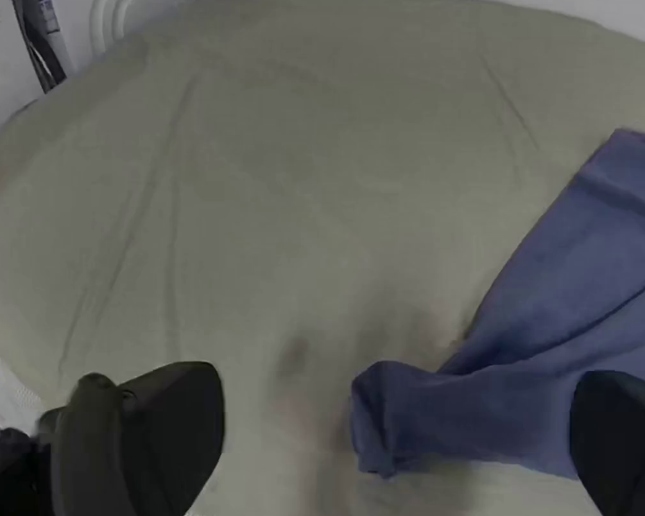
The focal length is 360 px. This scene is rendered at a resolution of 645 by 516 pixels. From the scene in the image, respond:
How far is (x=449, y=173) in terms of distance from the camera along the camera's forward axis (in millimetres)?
313

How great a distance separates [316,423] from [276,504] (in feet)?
0.187

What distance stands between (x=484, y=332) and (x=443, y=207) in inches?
4.64

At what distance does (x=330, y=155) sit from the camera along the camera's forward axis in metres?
0.345

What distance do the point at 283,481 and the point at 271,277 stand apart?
14.3 centimetres

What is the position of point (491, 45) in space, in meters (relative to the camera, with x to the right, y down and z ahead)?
(0.281, -0.368, 0.505)

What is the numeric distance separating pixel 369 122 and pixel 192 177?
19.5 centimetres

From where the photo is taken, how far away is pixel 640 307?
190 millimetres

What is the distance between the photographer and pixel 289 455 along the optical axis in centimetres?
20.2

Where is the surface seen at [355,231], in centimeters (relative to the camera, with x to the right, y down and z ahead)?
(2.6, -2.1, 28.9)

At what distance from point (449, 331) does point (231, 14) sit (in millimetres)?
805

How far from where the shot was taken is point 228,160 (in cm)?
36.0

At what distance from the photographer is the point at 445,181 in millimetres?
308

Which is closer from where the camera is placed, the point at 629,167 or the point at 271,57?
the point at 629,167

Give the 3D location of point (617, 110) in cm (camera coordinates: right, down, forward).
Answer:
(41.2, -20.2, 36.5)

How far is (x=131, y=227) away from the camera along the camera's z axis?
32.4cm

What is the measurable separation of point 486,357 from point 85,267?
1.119 ft

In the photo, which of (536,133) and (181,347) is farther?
(536,133)

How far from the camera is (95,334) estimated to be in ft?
0.859

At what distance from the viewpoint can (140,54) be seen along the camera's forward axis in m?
0.597

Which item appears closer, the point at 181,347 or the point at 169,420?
the point at 169,420

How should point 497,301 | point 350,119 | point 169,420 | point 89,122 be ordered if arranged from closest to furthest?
point 169,420 → point 497,301 → point 350,119 → point 89,122

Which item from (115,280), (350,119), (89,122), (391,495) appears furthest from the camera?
(89,122)
